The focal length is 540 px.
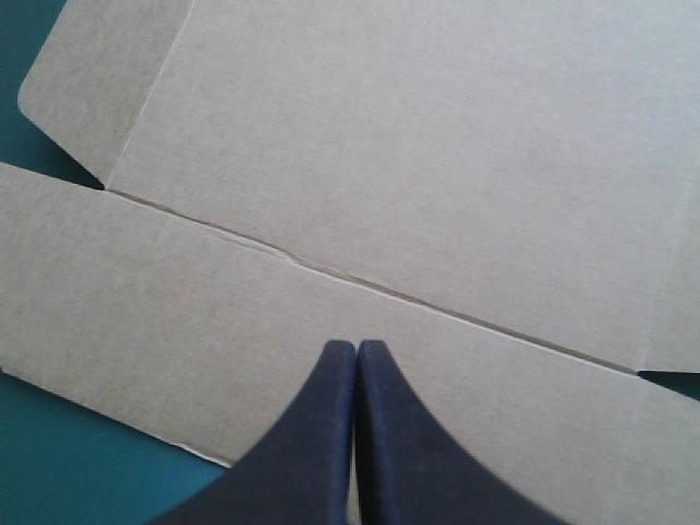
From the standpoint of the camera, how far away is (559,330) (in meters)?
0.237

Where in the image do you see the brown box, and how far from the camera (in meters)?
[383, 141], 0.281 meters

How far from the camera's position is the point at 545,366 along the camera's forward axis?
0.766ft

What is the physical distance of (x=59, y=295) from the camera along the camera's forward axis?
0.867ft

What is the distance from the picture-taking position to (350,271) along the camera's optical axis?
25.9cm

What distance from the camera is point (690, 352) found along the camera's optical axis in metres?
0.228

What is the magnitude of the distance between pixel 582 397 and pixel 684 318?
5.7 cm

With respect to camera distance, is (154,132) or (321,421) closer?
(321,421)

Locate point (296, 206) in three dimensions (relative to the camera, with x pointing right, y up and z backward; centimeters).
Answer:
(-2.7, 1.6, -27.8)

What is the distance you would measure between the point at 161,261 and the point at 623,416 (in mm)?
221

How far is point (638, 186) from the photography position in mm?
253

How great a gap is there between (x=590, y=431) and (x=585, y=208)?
9.8cm

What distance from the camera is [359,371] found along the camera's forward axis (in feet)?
0.333

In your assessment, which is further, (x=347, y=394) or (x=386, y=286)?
(x=386, y=286)

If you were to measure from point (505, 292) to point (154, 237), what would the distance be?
0.577 ft

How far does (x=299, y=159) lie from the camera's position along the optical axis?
0.284 m

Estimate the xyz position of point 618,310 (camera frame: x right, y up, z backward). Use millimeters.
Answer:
(118, -32, -237)

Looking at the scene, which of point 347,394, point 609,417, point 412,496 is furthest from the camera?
point 609,417
